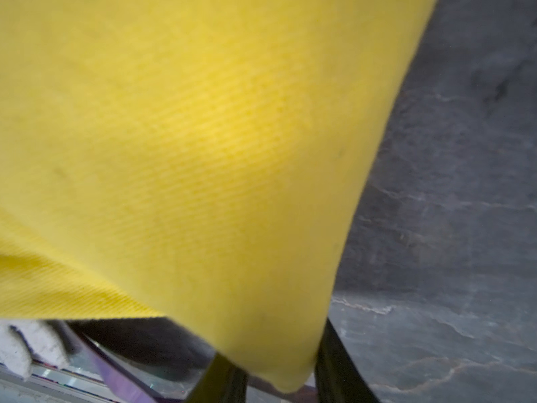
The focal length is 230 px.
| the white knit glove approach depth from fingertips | 3.6cm |
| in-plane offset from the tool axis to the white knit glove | left: 18.2cm, down: 6.6cm |
